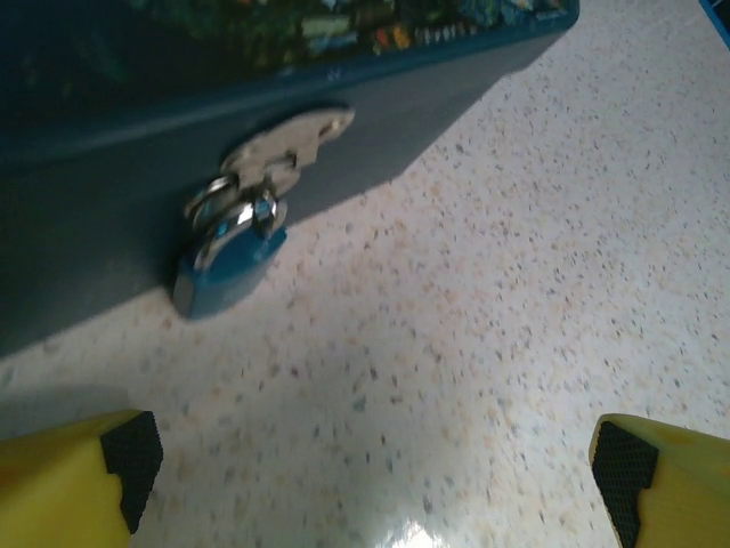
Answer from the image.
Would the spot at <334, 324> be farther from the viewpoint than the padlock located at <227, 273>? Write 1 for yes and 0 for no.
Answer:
1
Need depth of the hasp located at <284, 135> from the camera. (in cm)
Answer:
6.3 centimeters
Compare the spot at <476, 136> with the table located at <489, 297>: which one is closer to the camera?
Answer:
the table located at <489, 297>
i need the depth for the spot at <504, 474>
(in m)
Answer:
0.139 meters
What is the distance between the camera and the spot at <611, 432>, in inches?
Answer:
3.4 inches
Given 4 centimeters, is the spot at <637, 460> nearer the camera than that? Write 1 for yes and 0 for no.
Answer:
0
